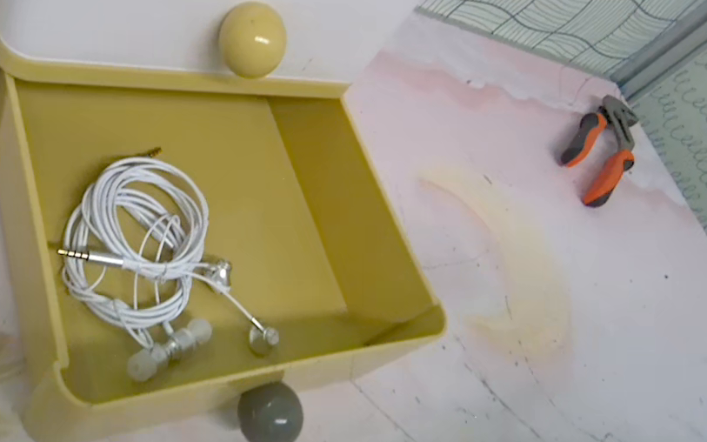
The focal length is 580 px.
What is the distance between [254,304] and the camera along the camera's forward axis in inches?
12.42

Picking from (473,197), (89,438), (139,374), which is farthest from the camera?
(473,197)

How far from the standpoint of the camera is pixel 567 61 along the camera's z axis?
2.739ft

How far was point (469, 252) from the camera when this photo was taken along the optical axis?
1.536 feet

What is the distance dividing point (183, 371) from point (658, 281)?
1.569ft

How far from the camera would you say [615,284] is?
0.57 metres

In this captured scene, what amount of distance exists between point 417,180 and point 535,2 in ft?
1.13

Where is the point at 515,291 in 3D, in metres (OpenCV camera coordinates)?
(0.107, 0.049, 0.476)

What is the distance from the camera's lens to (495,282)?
0.47 m

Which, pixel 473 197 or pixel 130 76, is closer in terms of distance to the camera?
pixel 130 76

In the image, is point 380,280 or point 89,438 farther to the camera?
point 380,280

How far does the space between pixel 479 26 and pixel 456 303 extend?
0.40 metres

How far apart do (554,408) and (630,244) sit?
23.7cm

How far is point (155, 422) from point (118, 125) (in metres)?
0.16

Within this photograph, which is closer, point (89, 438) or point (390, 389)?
point (89, 438)

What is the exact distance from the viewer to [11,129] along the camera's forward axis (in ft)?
0.71

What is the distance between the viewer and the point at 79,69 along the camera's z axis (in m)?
0.23

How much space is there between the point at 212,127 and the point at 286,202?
6.3 cm

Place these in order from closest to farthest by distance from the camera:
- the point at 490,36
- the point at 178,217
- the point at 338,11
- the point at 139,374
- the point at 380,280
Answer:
the point at 139,374, the point at 338,11, the point at 178,217, the point at 380,280, the point at 490,36

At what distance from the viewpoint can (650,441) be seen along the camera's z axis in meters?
0.48

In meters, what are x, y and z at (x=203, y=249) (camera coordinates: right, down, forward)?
(-0.078, 0.013, 0.297)

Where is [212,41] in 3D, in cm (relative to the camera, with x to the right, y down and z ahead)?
(-6.2, -7.4, 25.6)

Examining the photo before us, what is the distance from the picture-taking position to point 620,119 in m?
0.73
